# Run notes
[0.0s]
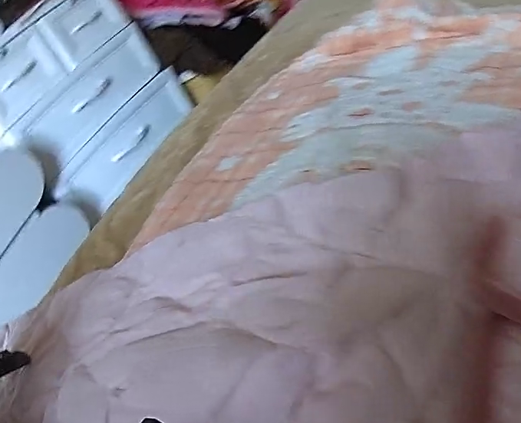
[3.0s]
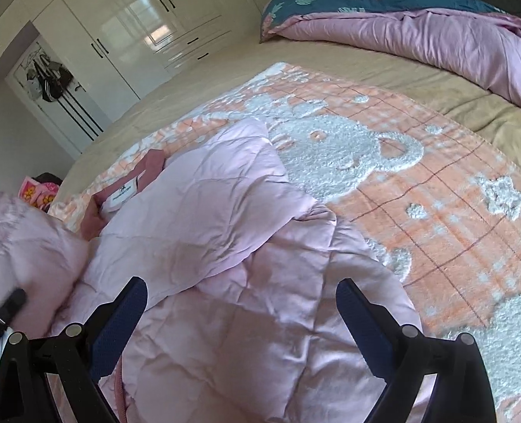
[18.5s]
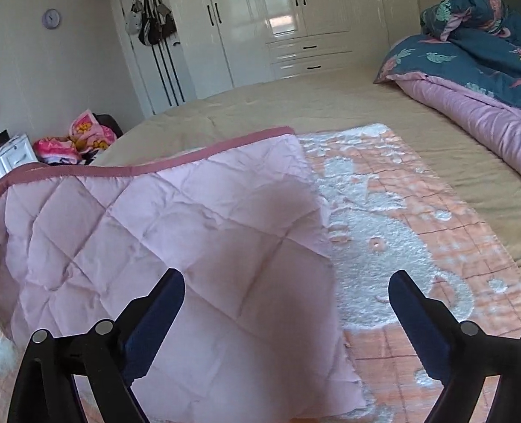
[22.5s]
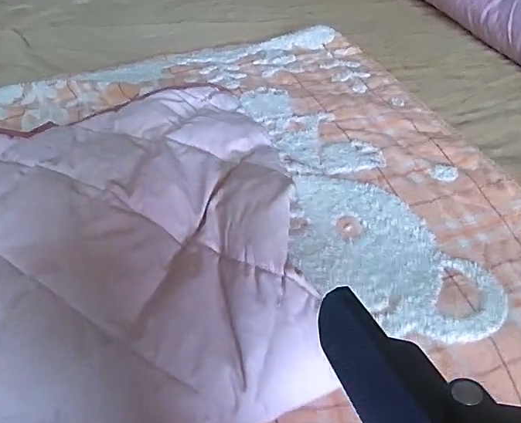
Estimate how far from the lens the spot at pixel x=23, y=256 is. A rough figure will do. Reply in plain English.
253 mm.
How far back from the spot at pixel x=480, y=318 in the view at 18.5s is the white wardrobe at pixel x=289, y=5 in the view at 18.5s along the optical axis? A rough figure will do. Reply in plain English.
1661 mm behind.
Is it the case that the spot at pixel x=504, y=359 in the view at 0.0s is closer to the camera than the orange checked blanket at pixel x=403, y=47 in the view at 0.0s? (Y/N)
Y
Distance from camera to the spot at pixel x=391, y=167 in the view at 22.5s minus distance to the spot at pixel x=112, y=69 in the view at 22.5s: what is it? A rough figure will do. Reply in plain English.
Close to -235 mm.
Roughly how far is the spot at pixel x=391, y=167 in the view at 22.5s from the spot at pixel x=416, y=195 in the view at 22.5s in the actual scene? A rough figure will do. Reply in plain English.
About 42 mm, straight-line.
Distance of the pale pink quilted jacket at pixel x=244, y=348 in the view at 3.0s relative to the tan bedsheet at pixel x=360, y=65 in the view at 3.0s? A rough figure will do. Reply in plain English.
Looks like 558 mm.
